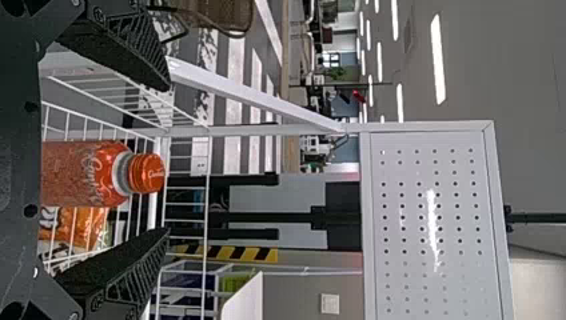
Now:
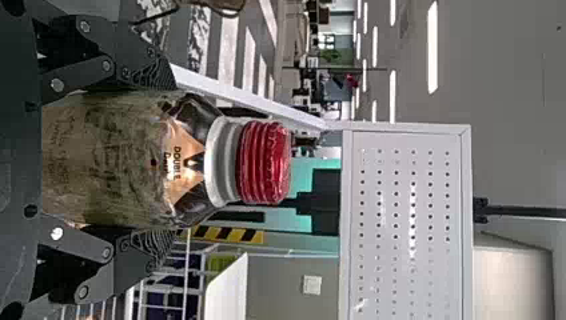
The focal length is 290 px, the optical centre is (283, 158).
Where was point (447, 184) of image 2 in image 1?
[474, 183]
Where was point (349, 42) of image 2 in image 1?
[353, 59]
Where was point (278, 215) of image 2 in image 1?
[292, 231]
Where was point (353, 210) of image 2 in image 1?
[375, 214]
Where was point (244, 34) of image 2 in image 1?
[251, 55]
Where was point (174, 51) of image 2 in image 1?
hidden
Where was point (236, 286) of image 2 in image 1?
[252, 307]
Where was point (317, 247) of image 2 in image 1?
[332, 263]
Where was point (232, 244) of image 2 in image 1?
[246, 264]
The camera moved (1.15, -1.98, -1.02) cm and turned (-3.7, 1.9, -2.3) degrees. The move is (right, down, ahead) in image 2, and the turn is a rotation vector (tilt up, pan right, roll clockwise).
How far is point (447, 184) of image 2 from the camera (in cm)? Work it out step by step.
In image 1: (474, 183)
Lens distortion: small
Corrected for the turn = (474, 183) rotated by (3.7, -1.9, 2.3) degrees = (459, 171)
Disparity in y = 171 - 184 = -13 px
Pixels from centre = 171 - 158 = 13 px
Depth = (focal length * move down - pixels from centre * move ahead) / disparity = (290 * (-1.98) - 13 * (-1.02)) / (-13) = (-574.2 - (-13.26)) / (-13) = -560.94 / (-13) = 43.1 cm
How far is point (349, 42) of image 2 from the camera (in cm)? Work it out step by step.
In image 1: (353, 59)
Lens distortion: small
Corrected for the turn = (353, 59) rotated by (3.7, -1.9, 2.3) degrees = (349, 41)
Disparity in y = 41 - 42 = -1 px, too small to triangulate
Estimated depth ≈ 800.8 cm
